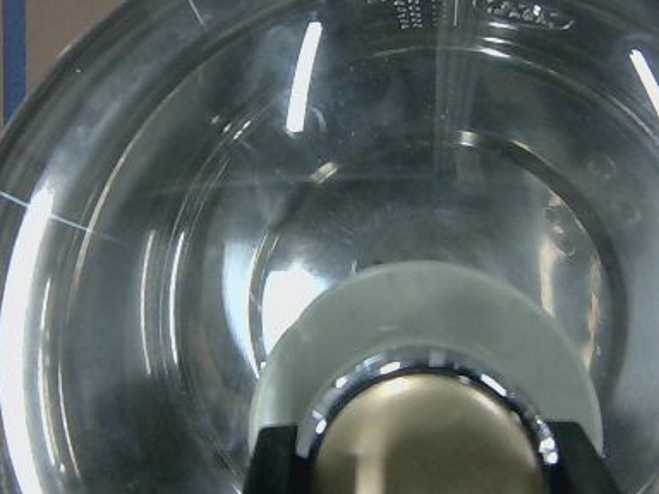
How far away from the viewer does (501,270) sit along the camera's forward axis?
283 mm

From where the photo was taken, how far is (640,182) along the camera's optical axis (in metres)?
0.255

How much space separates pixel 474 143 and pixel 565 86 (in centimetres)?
3.8

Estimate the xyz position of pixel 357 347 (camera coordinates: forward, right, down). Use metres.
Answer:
(0.171, 0.006, 0.021)

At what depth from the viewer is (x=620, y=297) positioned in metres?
0.273

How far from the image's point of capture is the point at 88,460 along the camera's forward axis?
22.8cm

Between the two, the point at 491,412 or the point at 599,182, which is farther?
the point at 599,182

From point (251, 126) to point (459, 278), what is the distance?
0.109 m

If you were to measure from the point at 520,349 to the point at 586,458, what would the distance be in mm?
35

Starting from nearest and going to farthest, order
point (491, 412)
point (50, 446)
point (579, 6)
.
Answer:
point (491, 412)
point (579, 6)
point (50, 446)

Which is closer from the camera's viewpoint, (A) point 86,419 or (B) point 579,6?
(B) point 579,6

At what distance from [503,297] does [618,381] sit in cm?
12.3

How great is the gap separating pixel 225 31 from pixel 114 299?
0.285 feet

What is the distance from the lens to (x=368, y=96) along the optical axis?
26.9cm

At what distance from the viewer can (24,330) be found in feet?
0.700

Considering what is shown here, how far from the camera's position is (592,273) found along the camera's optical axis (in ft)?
0.905

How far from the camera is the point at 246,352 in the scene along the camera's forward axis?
28.7cm

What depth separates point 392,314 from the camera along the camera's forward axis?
172 millimetres

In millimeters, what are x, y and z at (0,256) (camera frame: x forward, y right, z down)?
(205, -83, 2)

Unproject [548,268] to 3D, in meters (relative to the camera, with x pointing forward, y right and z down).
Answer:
(0.280, 0.077, 0.008)

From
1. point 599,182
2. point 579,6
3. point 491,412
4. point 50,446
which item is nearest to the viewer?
point 491,412

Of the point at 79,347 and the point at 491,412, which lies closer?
the point at 491,412

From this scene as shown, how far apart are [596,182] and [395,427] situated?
0.157m
